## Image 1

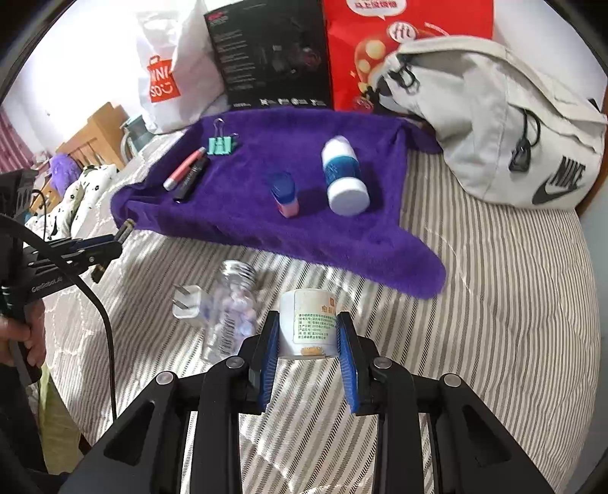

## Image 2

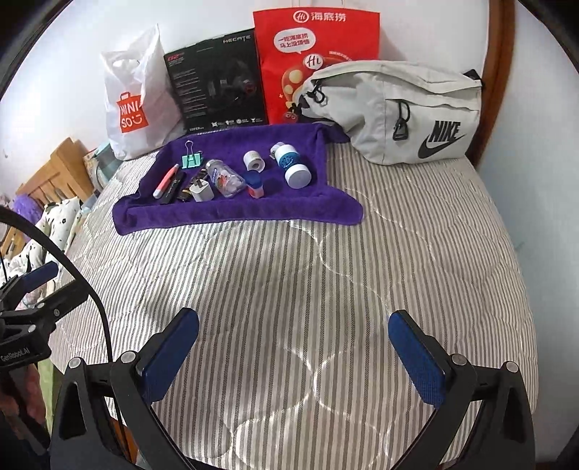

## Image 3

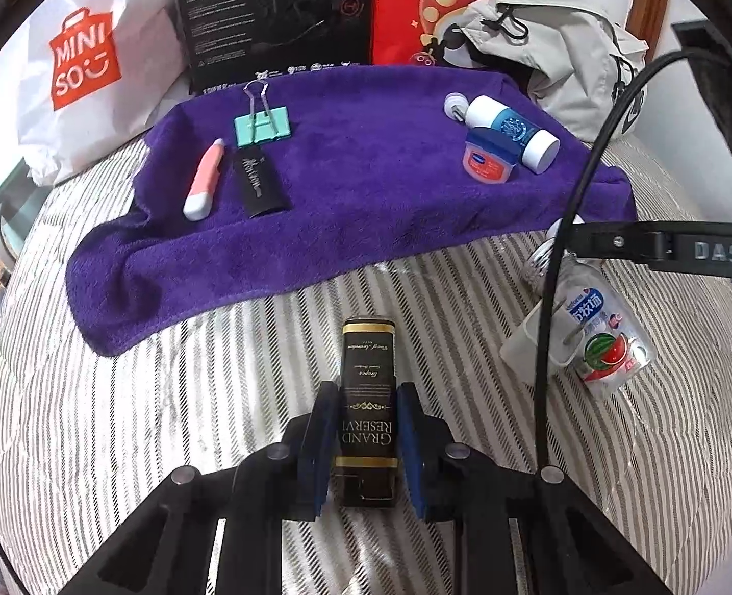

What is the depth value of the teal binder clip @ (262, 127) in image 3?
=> Estimated at 8.3 inches.
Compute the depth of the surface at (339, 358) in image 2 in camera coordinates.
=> I'd say 7.9 inches.
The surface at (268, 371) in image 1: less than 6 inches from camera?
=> Yes.
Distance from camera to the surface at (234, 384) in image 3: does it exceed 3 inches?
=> Yes.
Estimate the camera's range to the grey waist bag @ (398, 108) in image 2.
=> The depth is 10.2 inches.
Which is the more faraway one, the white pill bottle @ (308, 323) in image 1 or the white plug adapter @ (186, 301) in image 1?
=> The white plug adapter, it's more distant.
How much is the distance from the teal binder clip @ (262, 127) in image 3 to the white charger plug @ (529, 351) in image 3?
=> Around 9.3 inches, point to point.
